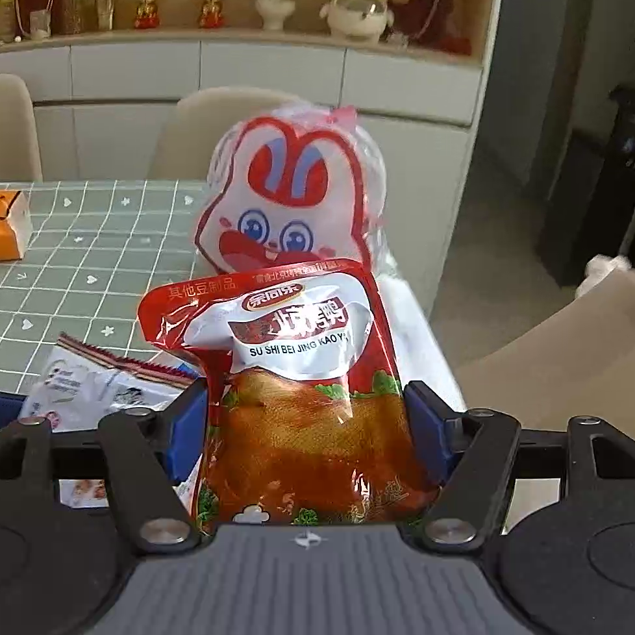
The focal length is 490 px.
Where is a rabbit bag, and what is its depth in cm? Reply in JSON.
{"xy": [293, 206], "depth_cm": 48.8}
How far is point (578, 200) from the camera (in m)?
1.953
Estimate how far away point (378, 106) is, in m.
1.354
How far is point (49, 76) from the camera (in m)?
1.270
